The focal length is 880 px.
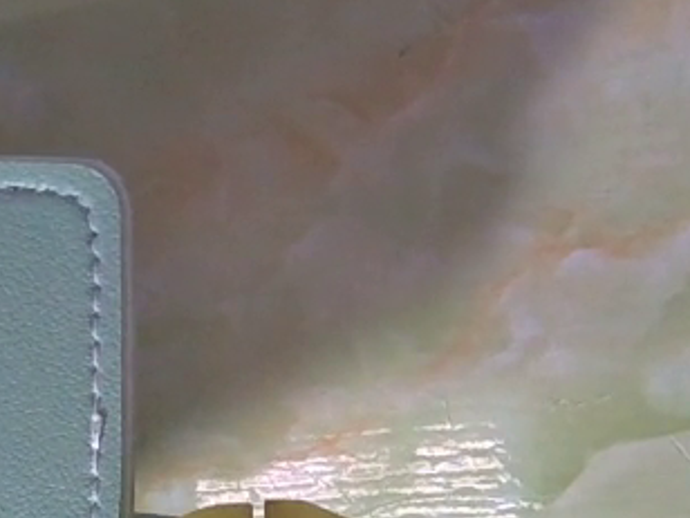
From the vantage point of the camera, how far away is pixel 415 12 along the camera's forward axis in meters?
0.112

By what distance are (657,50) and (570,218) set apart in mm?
24

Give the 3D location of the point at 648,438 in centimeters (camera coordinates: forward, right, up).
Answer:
(12.7, 4.1, -2.5)

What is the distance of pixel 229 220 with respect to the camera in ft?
0.385

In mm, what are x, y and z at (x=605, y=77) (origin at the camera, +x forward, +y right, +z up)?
(115, 33, 23)

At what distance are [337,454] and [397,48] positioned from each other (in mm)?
57

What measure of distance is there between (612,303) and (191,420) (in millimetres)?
60

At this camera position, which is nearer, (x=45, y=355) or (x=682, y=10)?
(x=45, y=355)

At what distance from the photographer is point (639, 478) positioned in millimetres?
129

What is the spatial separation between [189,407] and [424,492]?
3.5cm

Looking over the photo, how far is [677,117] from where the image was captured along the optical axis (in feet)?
0.383

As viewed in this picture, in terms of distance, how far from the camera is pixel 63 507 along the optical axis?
0.097m

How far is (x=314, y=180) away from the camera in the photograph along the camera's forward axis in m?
0.117

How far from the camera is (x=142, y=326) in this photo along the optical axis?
12.0 cm

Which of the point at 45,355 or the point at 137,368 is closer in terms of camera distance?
the point at 45,355

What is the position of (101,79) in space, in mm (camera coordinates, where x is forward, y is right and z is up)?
(112, -32, 24)

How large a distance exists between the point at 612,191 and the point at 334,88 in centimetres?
3.9

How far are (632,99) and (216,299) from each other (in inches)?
2.39

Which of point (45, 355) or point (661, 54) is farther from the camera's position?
point (661, 54)

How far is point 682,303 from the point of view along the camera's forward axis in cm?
12.3

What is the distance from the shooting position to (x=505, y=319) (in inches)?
4.81
